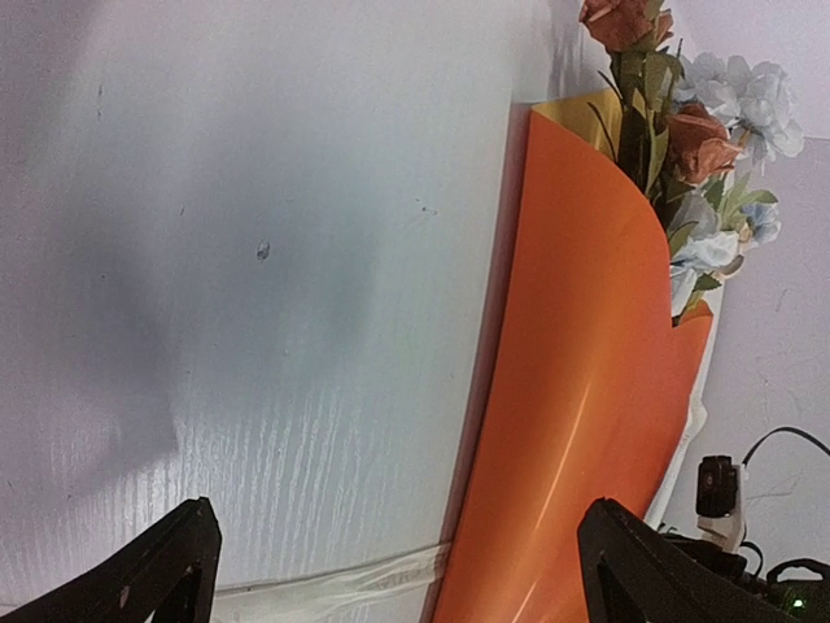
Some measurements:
Q: 10 centimeters forward along the gripper axis — would that still leave it short of the orange paper located at column 594, row 377?
A: nope
Q: does the gripper need to shift left to line up with the orange paper located at column 594, row 377
A: nope
